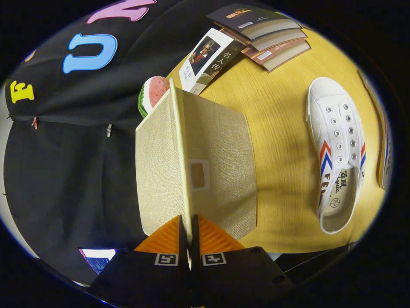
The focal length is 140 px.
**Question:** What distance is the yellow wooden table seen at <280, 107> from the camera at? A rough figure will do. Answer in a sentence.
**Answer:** Measured from the camera, the yellow wooden table seen at <280, 107> is 24 cm away.

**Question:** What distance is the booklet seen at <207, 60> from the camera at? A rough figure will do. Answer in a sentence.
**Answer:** Measured from the camera, the booklet seen at <207, 60> is 30 cm away.

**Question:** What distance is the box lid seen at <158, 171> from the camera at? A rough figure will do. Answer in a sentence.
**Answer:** Measured from the camera, the box lid seen at <158, 171> is 19 cm away.

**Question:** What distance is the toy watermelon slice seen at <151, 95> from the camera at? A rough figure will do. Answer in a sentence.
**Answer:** Measured from the camera, the toy watermelon slice seen at <151, 95> is 47 cm away.

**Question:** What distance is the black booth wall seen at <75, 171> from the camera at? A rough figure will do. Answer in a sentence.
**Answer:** Measured from the camera, the black booth wall seen at <75, 171> is 66 cm away.

